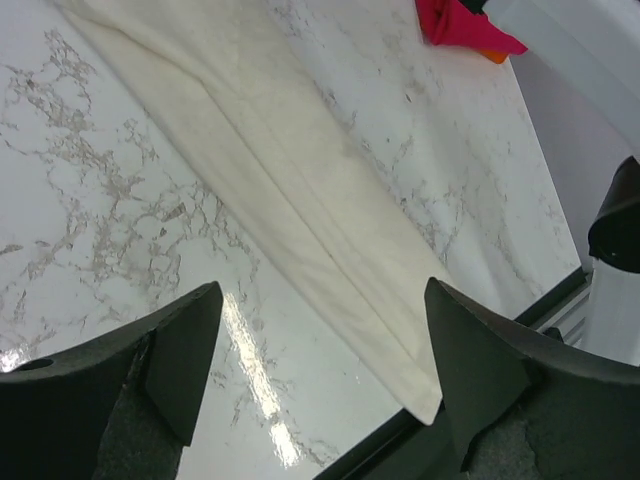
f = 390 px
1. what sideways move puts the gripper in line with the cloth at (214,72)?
11.4 centimeters left
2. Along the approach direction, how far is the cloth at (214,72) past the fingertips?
31.4 centimeters
